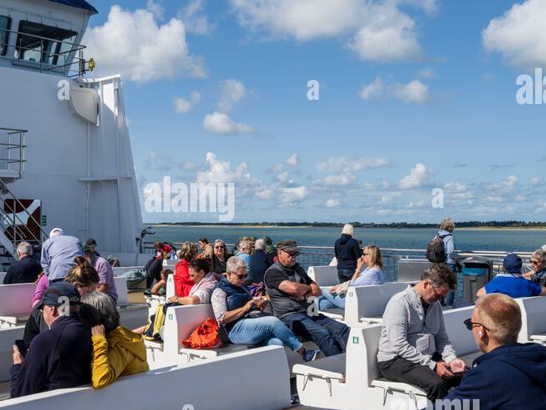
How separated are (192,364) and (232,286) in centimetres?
310

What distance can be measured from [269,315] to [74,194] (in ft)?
35.1

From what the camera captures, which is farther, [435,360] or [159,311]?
[159,311]

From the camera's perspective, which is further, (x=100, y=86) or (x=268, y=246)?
(x=100, y=86)

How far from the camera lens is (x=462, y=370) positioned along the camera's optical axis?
5254 millimetres

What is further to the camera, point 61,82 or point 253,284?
point 61,82

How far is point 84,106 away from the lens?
1652 centimetres

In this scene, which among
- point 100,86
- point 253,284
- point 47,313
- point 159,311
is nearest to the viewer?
point 47,313

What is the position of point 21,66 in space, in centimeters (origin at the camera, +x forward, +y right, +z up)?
(1693, -636, 352)

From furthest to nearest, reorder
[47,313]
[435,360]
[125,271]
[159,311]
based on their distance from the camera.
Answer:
[125,271], [159,311], [435,360], [47,313]

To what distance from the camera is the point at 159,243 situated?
17.0 metres

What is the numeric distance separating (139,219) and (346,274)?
678cm

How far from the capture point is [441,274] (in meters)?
5.38

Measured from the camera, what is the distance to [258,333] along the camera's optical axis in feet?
22.7

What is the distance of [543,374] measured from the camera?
131 inches

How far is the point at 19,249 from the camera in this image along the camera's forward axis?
9.54m

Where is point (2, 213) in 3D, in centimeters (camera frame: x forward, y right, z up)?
(1458, -595, -17)

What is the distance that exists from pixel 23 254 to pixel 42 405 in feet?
22.3

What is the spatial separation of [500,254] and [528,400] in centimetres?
1202

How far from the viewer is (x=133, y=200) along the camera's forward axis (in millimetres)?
16512

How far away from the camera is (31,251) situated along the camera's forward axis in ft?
32.3

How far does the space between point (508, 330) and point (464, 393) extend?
0.38 meters

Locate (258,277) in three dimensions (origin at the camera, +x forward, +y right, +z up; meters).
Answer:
(9.16, -0.21, -0.97)
